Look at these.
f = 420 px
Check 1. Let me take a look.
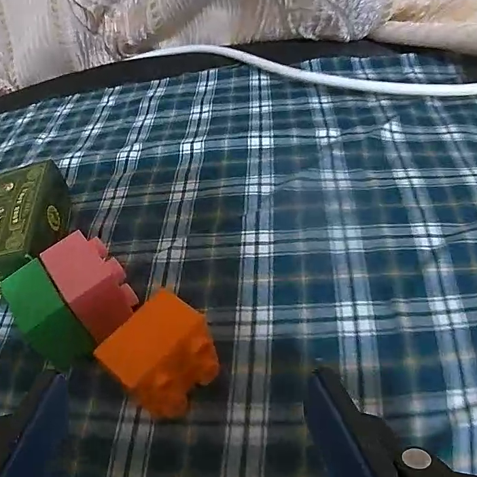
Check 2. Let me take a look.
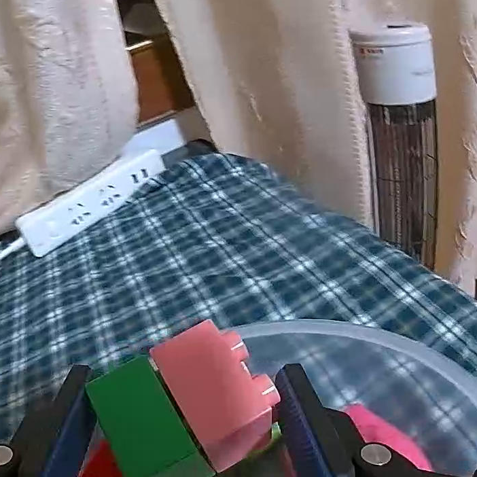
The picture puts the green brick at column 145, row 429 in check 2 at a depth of 4 in.
